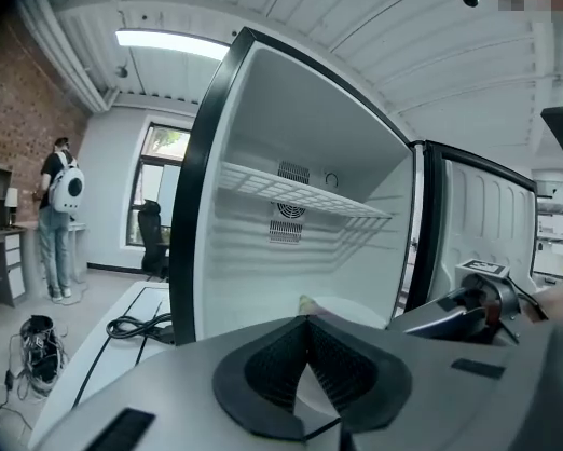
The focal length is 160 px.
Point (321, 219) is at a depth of 448 mm.
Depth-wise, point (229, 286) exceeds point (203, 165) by 211 mm.
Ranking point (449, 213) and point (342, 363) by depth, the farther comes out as point (449, 213).
